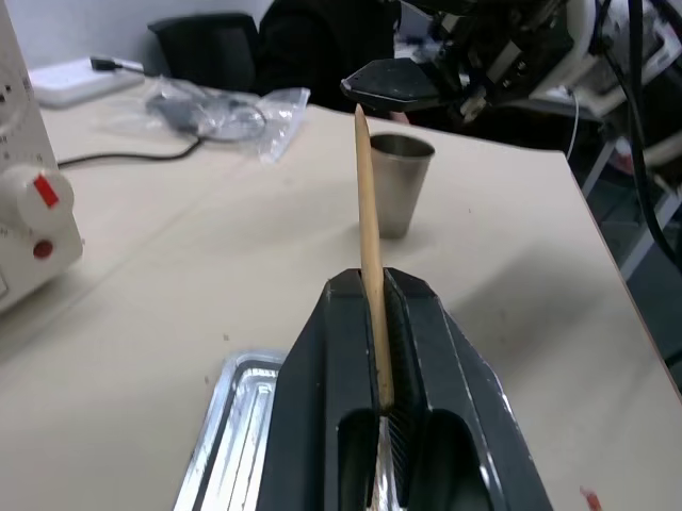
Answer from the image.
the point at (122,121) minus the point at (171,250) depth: 9 inches
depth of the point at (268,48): 36 inches
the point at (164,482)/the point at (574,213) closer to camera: the point at (164,482)
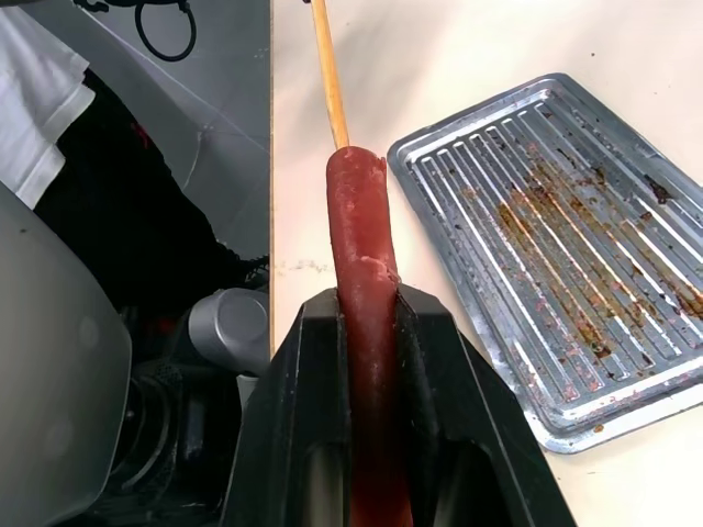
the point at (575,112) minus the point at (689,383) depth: 3 inches
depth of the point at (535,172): 11 inches
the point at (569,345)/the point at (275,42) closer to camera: the point at (569,345)
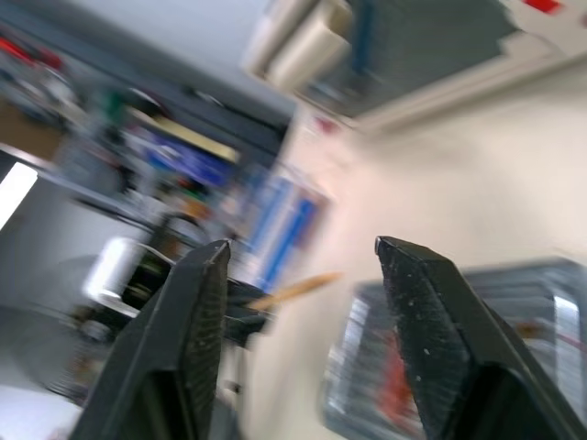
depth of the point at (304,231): 22 inches
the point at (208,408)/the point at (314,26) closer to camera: the point at (208,408)
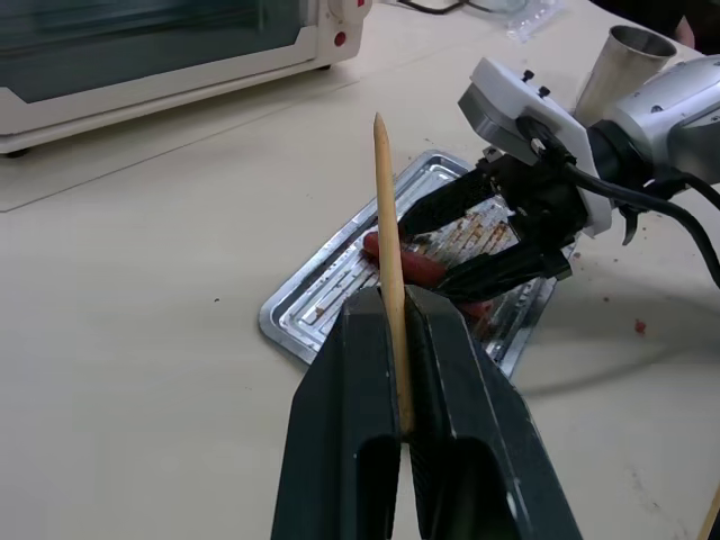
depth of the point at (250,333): 10 inches
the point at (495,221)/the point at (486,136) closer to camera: the point at (486,136)
